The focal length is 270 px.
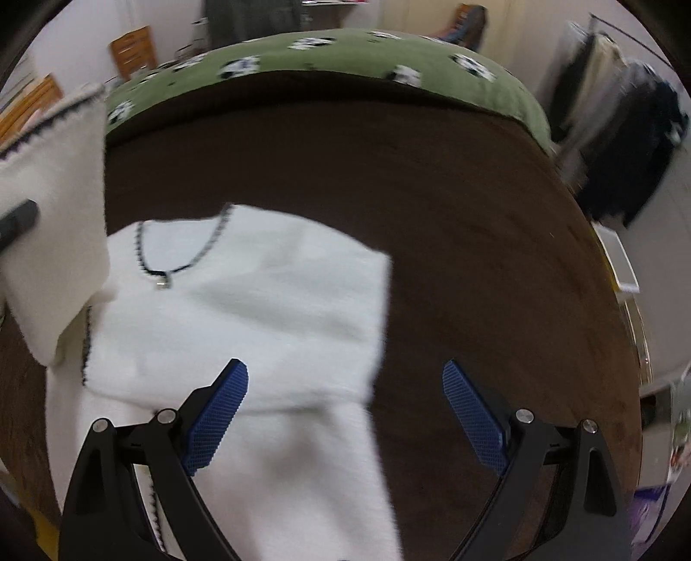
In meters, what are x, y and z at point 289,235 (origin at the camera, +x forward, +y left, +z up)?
(0.301, 0.065, 0.060)

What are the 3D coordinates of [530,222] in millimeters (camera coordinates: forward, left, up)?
(346, -302, 104)

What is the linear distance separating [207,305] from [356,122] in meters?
0.424

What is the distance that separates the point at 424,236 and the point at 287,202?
0.620 feet

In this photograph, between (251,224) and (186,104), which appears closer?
(251,224)

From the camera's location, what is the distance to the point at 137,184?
0.383 meters

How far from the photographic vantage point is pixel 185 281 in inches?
10.96

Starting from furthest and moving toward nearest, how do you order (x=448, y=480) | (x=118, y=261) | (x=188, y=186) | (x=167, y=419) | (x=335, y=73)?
1. (x=335, y=73)
2. (x=188, y=186)
3. (x=118, y=261)
4. (x=448, y=480)
5. (x=167, y=419)

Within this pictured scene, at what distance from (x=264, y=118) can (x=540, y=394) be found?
0.670 meters

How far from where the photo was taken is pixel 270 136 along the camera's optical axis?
16.94 inches

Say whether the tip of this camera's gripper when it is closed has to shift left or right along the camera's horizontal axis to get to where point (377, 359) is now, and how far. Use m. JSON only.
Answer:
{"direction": "right", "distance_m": 0.029}

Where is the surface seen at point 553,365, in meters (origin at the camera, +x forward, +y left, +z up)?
(0.246, -0.260, -0.098)

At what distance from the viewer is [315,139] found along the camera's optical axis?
1.386ft

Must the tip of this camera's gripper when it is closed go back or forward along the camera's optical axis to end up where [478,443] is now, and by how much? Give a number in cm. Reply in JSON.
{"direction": "back", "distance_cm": 5.8}

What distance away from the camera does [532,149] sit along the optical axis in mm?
447

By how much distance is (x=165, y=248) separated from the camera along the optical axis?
0.304 meters

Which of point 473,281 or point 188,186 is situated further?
point 188,186

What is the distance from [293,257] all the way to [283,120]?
360 mm

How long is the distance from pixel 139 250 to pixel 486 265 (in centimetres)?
48.1

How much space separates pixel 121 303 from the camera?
0.257 metres

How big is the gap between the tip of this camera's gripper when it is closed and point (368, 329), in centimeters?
12.1

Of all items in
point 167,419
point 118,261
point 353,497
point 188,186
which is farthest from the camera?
point 188,186

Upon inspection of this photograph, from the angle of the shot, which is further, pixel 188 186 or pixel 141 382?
pixel 188 186

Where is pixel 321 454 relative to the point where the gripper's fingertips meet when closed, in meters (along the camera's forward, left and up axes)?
(0.056, 0.020, -0.099)

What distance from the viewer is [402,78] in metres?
0.438

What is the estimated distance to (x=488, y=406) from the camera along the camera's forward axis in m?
0.074

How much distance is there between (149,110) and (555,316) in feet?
2.970
